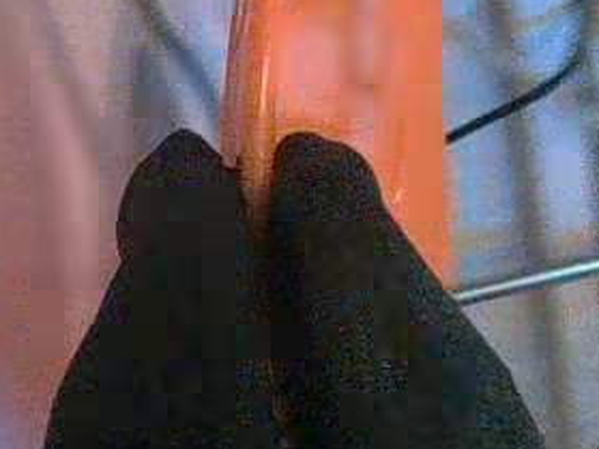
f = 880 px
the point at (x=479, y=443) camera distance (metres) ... 0.065
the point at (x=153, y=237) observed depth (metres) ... 0.073
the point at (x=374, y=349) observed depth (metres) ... 0.069
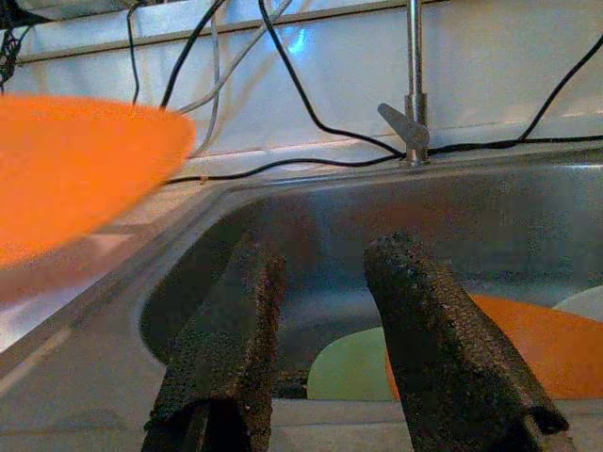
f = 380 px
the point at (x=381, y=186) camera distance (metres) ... 0.460
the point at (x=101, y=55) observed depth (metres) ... 0.529
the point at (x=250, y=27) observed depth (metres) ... 0.487
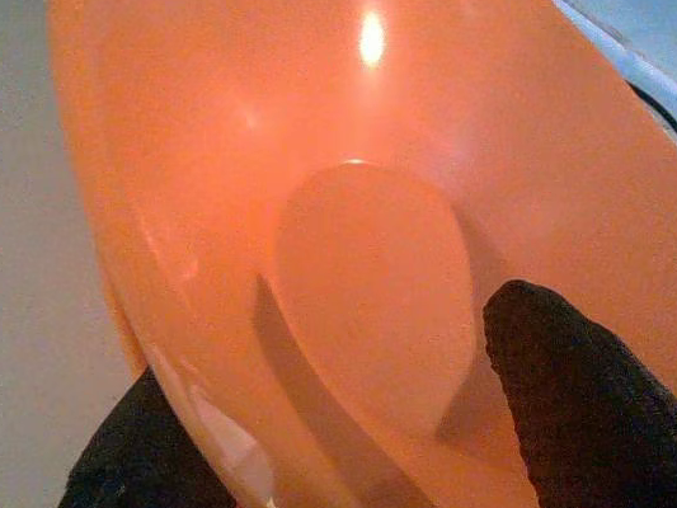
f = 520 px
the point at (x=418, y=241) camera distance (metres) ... 0.176
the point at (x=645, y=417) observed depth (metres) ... 0.063
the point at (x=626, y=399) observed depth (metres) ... 0.065
